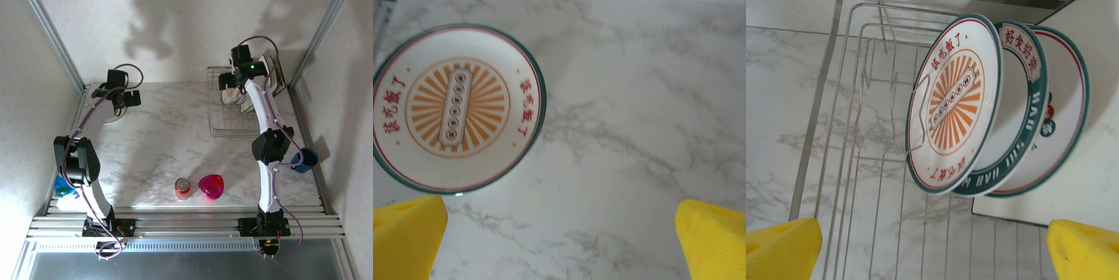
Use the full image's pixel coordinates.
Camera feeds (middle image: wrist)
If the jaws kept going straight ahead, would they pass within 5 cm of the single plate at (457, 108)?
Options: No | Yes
No
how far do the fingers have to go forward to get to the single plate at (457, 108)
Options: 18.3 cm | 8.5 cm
18.3 cm
